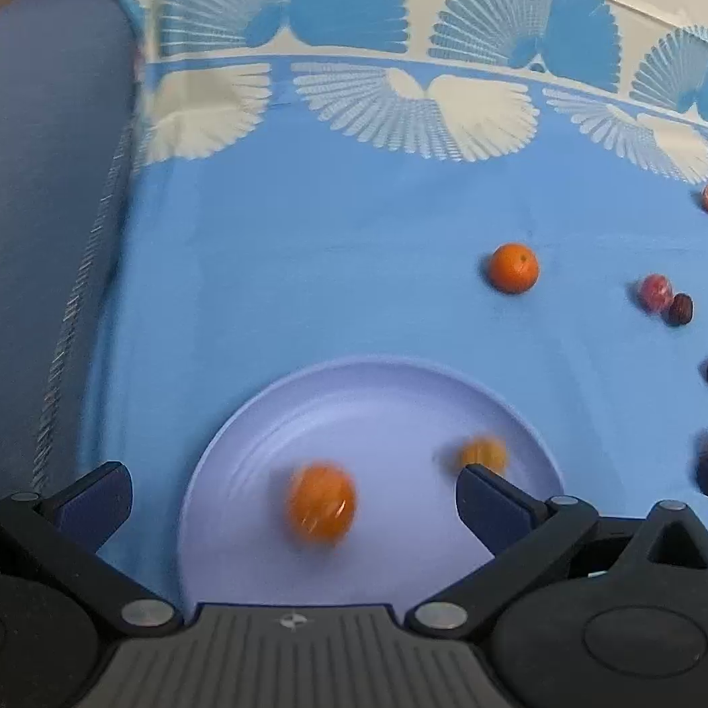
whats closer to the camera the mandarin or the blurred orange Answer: The blurred orange
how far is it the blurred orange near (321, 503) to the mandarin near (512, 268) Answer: 22.7 centimeters
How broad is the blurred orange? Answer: 3.5 centimeters
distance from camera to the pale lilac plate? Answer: 28.5 centimeters
